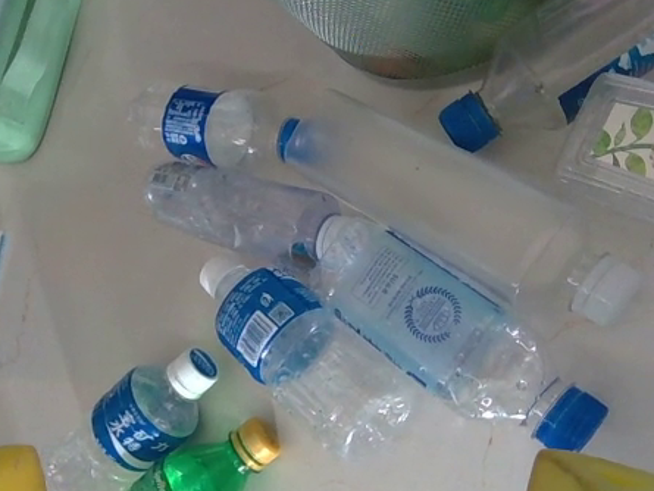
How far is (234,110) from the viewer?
39.9 cm

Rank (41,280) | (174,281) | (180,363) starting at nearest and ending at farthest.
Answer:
(180,363)
(174,281)
(41,280)

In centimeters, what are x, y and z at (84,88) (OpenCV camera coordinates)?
(-25.1, -16.2, 58.3)

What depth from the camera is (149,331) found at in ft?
1.518

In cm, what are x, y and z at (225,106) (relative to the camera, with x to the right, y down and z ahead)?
(-7.1, -9.6, 40.1)

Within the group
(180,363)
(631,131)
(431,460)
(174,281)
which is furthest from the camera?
(174,281)

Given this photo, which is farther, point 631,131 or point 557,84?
point 557,84

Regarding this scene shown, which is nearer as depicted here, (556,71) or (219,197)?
(556,71)

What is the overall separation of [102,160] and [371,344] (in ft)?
1.167

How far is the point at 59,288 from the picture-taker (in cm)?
53.4

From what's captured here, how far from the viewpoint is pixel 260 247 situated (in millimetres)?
369

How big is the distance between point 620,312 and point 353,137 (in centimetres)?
17.0

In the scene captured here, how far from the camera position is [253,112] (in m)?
0.398

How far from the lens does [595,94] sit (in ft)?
0.906

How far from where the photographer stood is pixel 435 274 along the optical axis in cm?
30.1

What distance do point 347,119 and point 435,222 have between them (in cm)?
8.5

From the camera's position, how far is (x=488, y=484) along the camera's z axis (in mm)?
314

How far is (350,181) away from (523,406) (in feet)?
0.503

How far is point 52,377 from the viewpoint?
0.511 metres

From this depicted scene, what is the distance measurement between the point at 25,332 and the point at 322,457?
351mm

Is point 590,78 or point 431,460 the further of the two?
point 431,460

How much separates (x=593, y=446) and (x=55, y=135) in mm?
559

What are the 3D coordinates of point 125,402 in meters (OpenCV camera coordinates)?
(-0.135, 0.105, 0.372)
